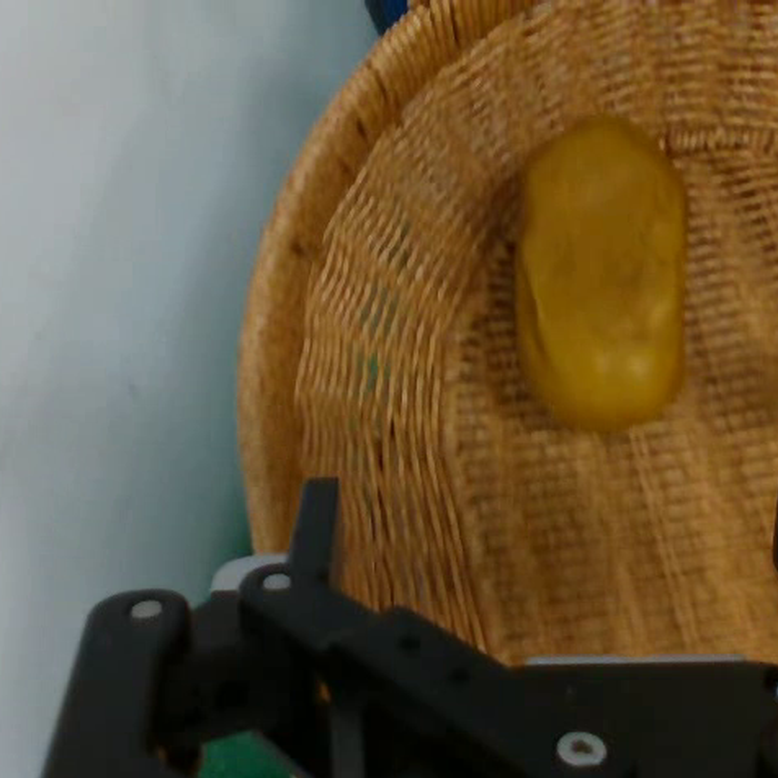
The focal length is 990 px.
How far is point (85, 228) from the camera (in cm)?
39.7
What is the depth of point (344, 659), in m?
0.115
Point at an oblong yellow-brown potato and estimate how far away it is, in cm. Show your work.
Pixel: (603, 277)
Opposite edges: (600, 115), (600, 432)
Size in pixels = 432 - 115 = 317 px
Actual size: about 8.8 cm
Distance = focal length * actual size / size in pixels = 990 * 8.8 / 317 = 27.5 cm
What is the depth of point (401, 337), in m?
0.311
